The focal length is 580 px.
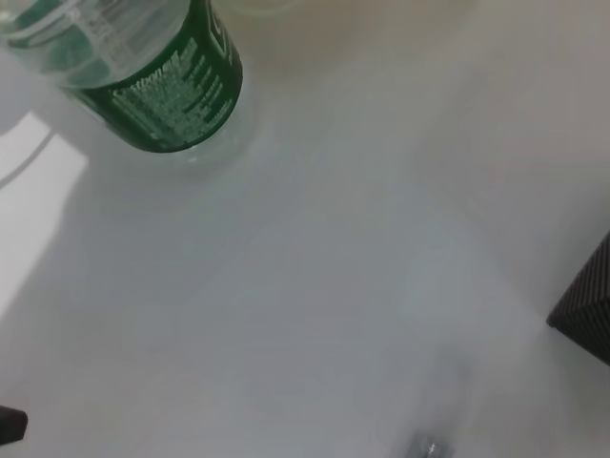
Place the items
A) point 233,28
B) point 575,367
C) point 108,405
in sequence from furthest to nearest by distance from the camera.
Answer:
point 233,28 > point 108,405 > point 575,367

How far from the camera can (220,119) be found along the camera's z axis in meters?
0.217

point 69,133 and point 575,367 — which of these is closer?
point 575,367

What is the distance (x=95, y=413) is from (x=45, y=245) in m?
0.077

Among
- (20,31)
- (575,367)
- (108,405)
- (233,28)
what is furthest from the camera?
(233,28)

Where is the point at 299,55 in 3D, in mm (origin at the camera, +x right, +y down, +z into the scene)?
(-5, -77, 256)

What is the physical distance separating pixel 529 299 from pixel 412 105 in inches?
3.55

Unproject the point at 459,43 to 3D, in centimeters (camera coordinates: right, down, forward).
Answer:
(6.2, -7.8, 24.4)

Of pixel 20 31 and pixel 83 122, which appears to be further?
pixel 83 122

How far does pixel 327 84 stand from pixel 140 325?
129 mm

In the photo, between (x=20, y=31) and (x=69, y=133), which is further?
(x=69, y=133)

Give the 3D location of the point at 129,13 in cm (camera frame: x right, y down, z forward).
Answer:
(-4.9, -5.9, 15.8)

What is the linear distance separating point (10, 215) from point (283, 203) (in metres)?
0.126

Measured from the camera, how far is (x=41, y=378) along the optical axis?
0.241 m

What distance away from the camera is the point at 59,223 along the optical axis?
0.842 feet

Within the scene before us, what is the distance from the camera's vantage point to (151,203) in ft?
0.824

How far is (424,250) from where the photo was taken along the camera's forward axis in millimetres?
225

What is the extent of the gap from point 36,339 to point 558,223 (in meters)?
0.215

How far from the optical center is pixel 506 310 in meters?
0.215

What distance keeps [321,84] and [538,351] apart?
0.452ft

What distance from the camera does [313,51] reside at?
25.5cm

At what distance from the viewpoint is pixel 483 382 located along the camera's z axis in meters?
0.210

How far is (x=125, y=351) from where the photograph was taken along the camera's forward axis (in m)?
0.237
